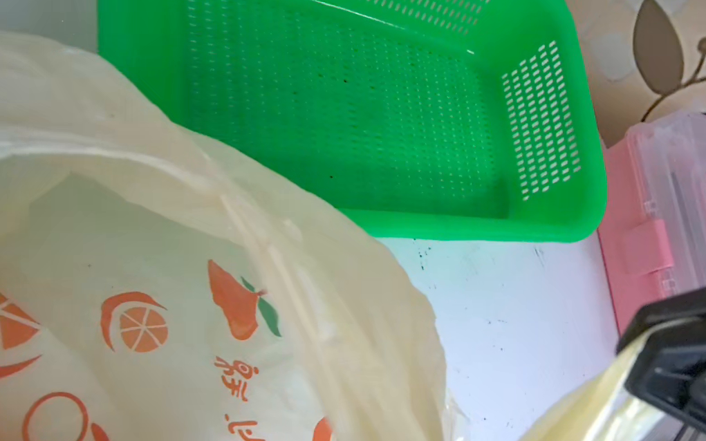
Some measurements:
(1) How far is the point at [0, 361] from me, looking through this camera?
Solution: It's 0.279 m away.
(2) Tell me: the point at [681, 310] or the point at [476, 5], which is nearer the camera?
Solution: The point at [681, 310].
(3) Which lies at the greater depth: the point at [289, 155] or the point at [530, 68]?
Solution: The point at [530, 68] is the more distant one.
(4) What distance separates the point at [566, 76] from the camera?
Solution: It's roughly 0.430 m from the lens.
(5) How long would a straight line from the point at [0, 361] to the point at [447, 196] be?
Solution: approx 0.330 m
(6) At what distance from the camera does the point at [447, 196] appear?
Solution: Approximately 0.439 m.
